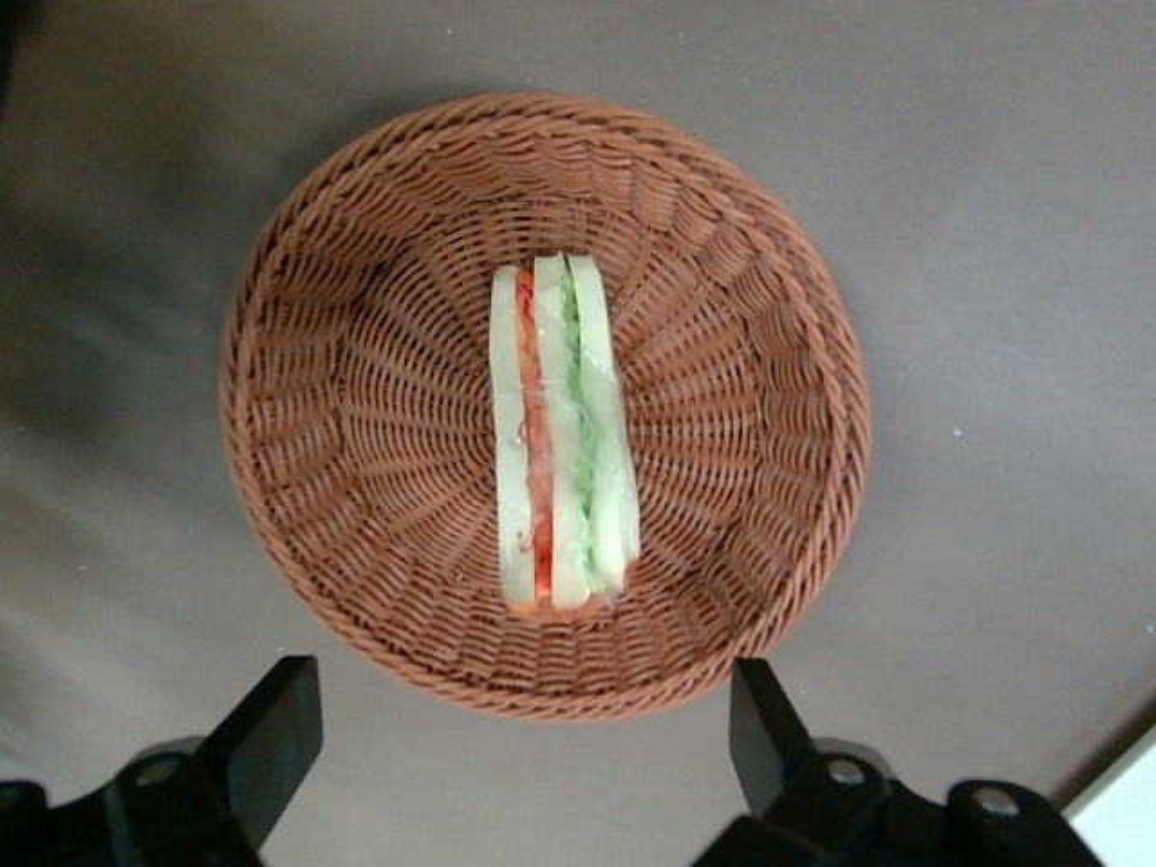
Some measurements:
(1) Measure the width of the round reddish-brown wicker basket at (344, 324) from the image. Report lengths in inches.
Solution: 11.3 in
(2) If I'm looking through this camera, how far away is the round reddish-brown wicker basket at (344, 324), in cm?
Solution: 34.7 cm
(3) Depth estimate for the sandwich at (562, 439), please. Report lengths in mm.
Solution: 266 mm
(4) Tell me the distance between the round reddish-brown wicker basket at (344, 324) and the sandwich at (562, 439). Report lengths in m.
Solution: 0.149 m
